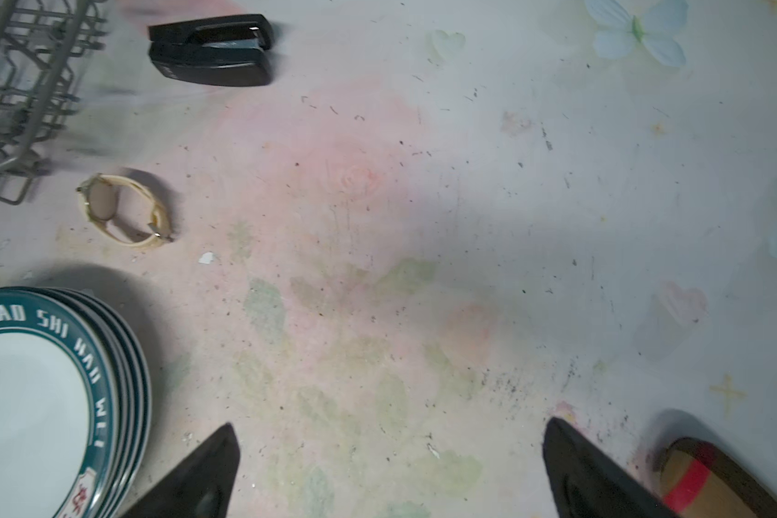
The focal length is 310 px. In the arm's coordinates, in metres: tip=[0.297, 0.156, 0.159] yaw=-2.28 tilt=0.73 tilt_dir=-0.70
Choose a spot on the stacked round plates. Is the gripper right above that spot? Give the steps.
Stacked round plates: pixel (19, 403)
Going straight down, the gripper lands at: (386, 383)
Offset right in the picture ≈ -0.272 m
Offset up in the picture ≈ -0.015 m
Picture right, in the arm's axes = (cos(yaw), sin(yaw)) = (cos(-2.28), sin(-2.28)) = (-0.651, -0.759)
Picture up, in the arm's axes = (-sin(yaw), cos(yaw)) = (0.759, -0.651)
Move = offset right · picture right + offset up · picture up = -0.272 · (-0.651, -0.759) + (-0.015) · (0.759, -0.651) = (0.166, 0.216) m
Target = tip + move = (0.297, 0.156) + (0.166, 0.216) = (0.463, 0.372) m
Length of the move = √(0.166² + 0.216²) = 0.272 m
Lined up (within 0.02 m)? 0.272 ≥ 0.02, so no
